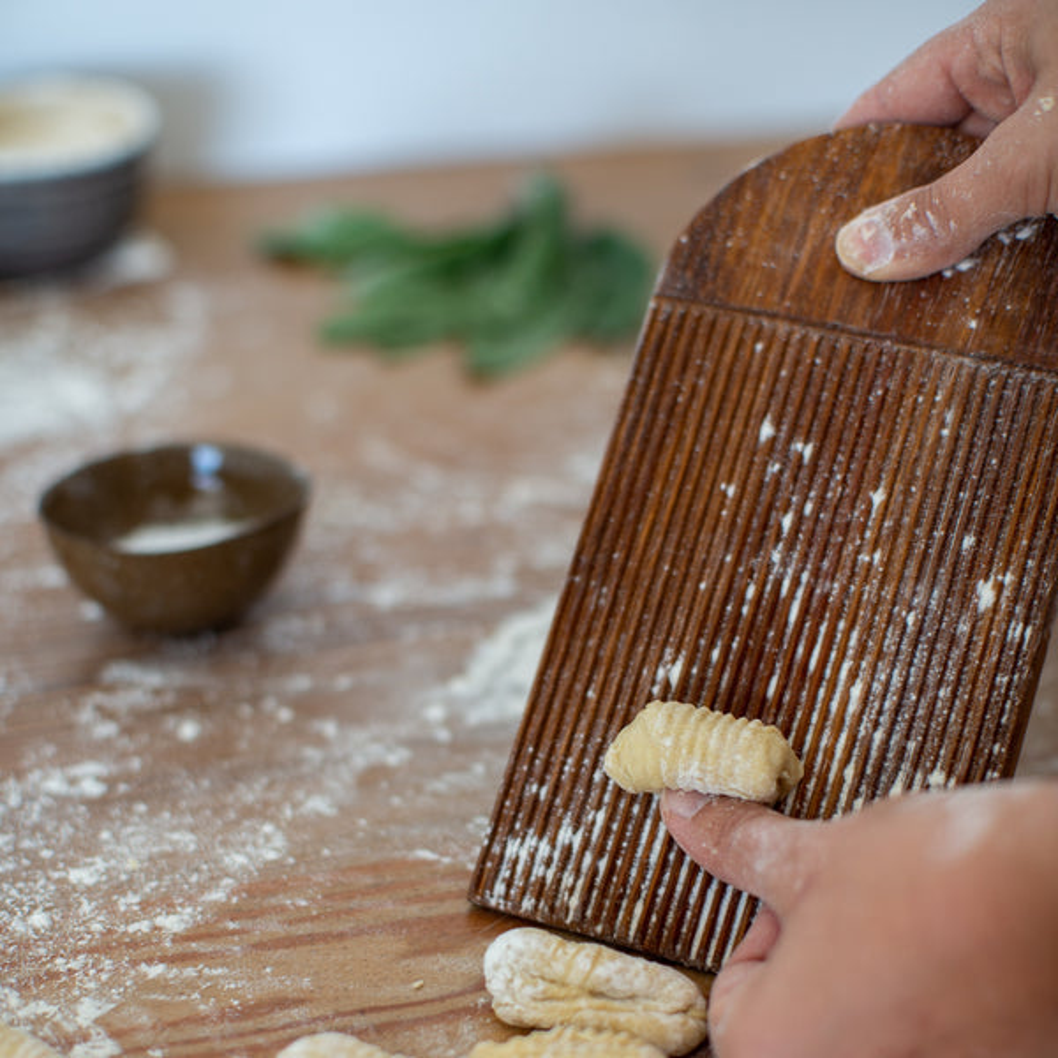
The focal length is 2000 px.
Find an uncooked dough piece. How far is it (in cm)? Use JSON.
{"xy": [591, 990], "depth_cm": 40.5}
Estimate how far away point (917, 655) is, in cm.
42.2
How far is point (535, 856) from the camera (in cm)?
42.7
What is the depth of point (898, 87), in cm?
46.7
